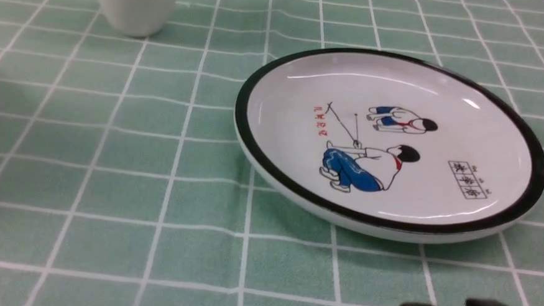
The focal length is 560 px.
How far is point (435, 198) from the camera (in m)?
0.34
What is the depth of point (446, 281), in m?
0.30
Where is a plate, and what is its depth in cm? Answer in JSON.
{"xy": [381, 139], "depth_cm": 37.4}
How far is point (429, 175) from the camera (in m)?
0.35
